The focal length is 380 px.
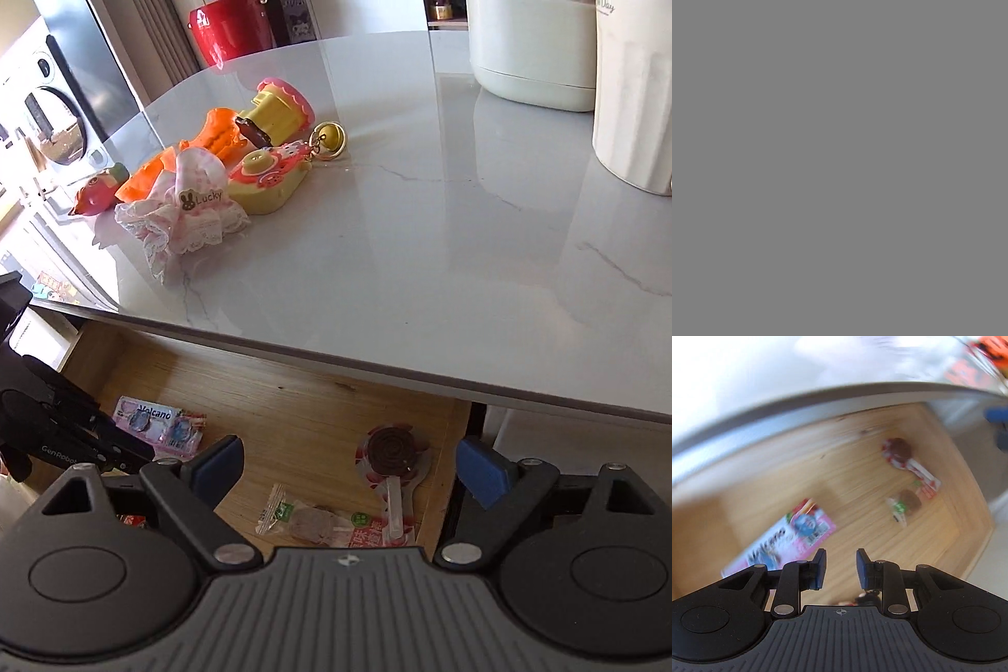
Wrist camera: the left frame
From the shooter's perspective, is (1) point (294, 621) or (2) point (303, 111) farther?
(2) point (303, 111)

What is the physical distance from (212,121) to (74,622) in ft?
1.047

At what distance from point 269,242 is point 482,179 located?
0.119 m

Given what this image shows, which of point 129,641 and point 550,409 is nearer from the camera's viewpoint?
point 129,641

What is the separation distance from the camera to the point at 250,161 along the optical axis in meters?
0.207

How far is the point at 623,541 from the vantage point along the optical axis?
1.82 inches

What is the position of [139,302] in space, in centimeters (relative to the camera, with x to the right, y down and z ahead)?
(-11.3, -2.0, 20.1)

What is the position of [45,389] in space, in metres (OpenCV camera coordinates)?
(-0.246, 0.042, 0.256)

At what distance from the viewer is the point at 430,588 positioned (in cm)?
4.7

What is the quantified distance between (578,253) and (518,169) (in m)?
0.070

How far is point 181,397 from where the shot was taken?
36.2cm

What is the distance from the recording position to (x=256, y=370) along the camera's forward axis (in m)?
0.356

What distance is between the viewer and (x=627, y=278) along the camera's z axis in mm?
139

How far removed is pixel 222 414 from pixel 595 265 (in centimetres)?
31.6

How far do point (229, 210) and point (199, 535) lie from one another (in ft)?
0.587

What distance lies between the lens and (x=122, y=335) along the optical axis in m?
0.419

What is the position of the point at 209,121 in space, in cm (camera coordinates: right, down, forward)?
(-10.2, -17.2, 26.5)

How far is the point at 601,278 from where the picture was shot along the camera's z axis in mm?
140

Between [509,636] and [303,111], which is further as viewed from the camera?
[303,111]

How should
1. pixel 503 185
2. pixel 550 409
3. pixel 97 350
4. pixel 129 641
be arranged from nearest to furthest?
pixel 129 641, pixel 550 409, pixel 503 185, pixel 97 350

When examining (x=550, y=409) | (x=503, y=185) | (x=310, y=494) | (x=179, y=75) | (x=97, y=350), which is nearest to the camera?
(x=550, y=409)

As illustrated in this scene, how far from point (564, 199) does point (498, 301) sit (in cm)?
8.9

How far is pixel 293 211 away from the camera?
20.8 centimetres
